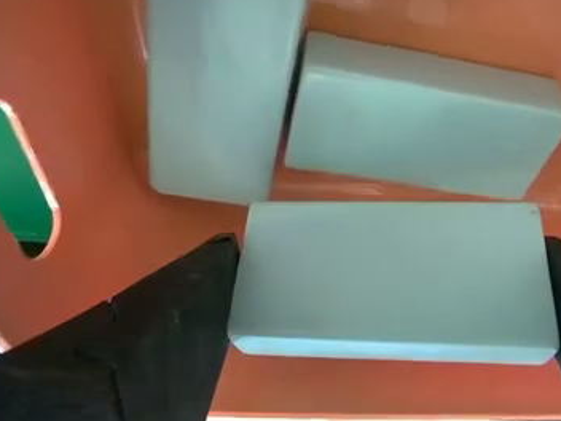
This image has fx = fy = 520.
In reality, the blue block seen at column 394, row 281 is 1.2in wide.
